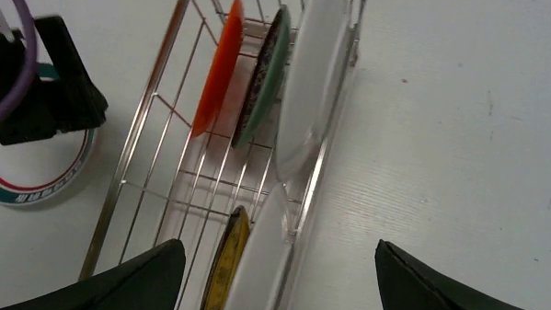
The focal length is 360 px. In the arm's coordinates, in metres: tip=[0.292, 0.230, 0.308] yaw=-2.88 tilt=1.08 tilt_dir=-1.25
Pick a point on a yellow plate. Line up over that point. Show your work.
Yellow plate: pixel (230, 249)
Where the gripper would land: (315, 267)
Offset right in the picture ≈ -0.095 m
Offset up in the picture ≈ 0.018 m
Picture right, in the arm's axes = (cos(yaw), sin(yaw)) = (cos(-2.88), sin(-2.88)) = (-0.966, -0.259)
Picture up, in the arm's axes = (-sin(yaw), cos(yaw)) = (0.259, -0.966)
Move = offset right * picture right + offset up * picture up = -0.095 * (-0.966, -0.259) + 0.018 * (0.259, -0.966) = (0.096, 0.007) m
Target = tip + move = (0.292, 0.230) + (0.096, 0.007) = (0.388, 0.237) m
Length of the move = sqrt(0.096^2 + 0.007^2) = 0.096 m
Already lined up (within 0.02 m)? 0.096 >= 0.02, so no
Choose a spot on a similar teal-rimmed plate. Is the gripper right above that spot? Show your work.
Similar teal-rimmed plate: pixel (264, 83)
Where the gripper would land: (315, 267)
Offset right in the picture ≈ -0.038 m
Offset up in the picture ≈ 0.160 m
Picture right, in the arm's axes = (cos(yaw), sin(yaw)) = (cos(-2.88), sin(-2.88)) = (-0.966, -0.259)
Picture up, in the arm's axes = (-sin(yaw), cos(yaw)) = (0.259, -0.966)
Move = offset right * picture right + offset up * picture up = -0.038 * (-0.966, -0.259) + 0.160 * (0.259, -0.966) = (0.078, -0.145) m
Target = tip + move = (0.292, 0.230) + (0.078, -0.145) = (0.370, 0.085) m
Length of the move = sqrt(0.078^2 + (-0.145)^2) = 0.165 m
Lined up (within 0.02 m)? 0.165 >= 0.02, so no
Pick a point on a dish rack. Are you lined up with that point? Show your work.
Dish rack: pixel (178, 185)
Where the gripper would land: (315, 267)
Offset right in the picture ≈ -0.175 m
Offset up in the picture ≈ 0.103 m
Picture right, in the arm's axes = (cos(yaw), sin(yaw)) = (cos(-2.88), sin(-2.88)) = (-0.966, -0.259)
Picture up, in the arm's axes = (-sin(yaw), cos(yaw)) = (0.259, -0.966)
Move = offset right * picture right + offset up * picture up = -0.175 * (-0.966, -0.259) + 0.103 * (0.259, -0.966) = (0.196, -0.054) m
Target = tip + move = (0.292, 0.230) + (0.196, -0.054) = (0.488, 0.176) m
Length of the move = sqrt(0.196^2 + (-0.054)^2) = 0.203 m
Lined up (within 0.02 m)? 0.203 >= 0.02, so no
